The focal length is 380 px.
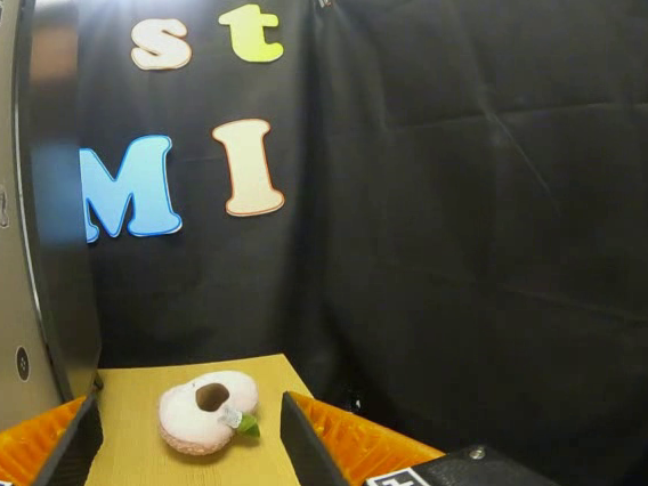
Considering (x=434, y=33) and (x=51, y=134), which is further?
(x=434, y=33)

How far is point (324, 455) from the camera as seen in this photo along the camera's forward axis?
98 millimetres

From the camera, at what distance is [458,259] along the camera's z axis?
749mm

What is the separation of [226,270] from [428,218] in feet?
1.752

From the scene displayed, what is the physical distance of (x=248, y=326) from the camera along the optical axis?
96.7 cm

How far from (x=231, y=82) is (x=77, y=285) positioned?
0.779 metres

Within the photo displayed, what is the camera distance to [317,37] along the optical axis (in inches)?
40.86

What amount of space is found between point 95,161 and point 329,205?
665 millimetres

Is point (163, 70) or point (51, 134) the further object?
point (163, 70)

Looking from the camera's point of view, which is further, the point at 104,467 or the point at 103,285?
the point at 103,285

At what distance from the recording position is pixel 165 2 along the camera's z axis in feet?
2.828

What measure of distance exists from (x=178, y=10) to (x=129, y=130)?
51.8 centimetres

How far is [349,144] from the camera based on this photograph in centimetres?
98.3

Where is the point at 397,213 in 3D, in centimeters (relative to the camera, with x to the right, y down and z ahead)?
(18.2, -7.6, 87.3)

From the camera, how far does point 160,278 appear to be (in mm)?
872

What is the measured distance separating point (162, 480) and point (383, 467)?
1.654 ft

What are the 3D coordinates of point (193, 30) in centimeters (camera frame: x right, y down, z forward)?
(-33.6, -75.1, 89.6)

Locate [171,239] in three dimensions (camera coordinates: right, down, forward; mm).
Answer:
(-390, -11, 878)

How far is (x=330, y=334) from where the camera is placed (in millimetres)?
1048

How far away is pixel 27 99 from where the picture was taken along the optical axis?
27.8cm

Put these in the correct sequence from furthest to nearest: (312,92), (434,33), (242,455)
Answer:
(312,92)
(434,33)
(242,455)

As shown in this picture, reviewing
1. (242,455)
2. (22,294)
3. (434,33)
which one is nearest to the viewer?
(22,294)

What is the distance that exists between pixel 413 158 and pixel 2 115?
0.800 m
